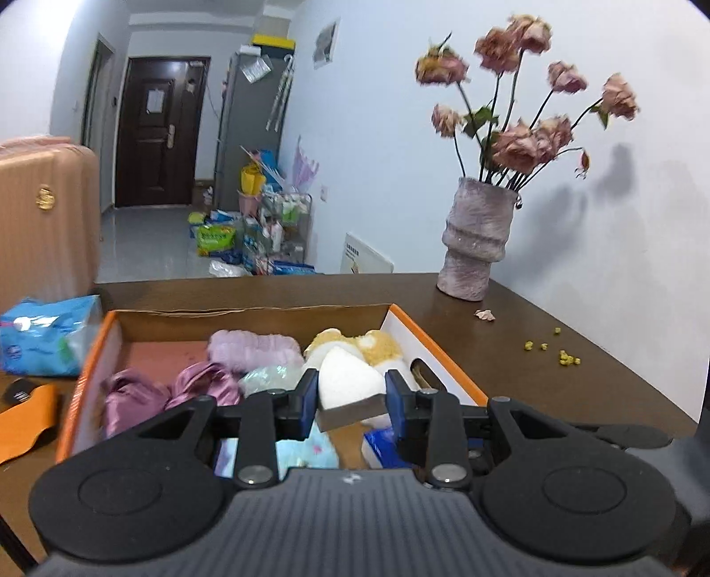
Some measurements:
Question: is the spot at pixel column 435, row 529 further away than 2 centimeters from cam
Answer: yes

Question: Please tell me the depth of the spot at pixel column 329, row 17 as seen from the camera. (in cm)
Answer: 171

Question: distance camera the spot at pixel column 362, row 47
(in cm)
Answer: 136

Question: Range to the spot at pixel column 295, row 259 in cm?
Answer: 212

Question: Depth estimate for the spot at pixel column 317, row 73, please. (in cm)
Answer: 190

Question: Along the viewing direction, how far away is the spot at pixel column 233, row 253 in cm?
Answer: 255

